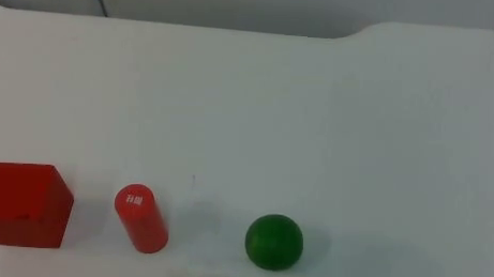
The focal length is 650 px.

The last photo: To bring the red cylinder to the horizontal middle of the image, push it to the right.
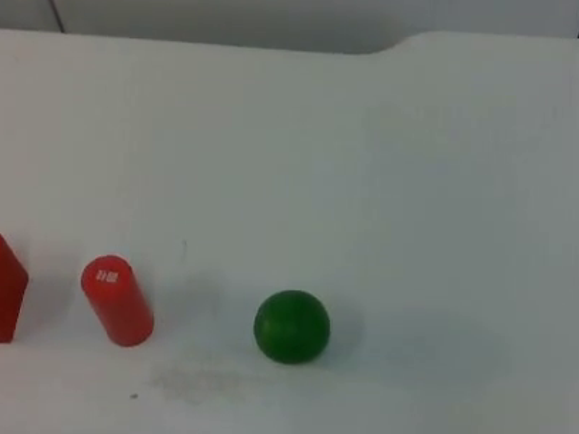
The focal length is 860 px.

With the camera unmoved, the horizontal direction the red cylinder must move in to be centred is right.
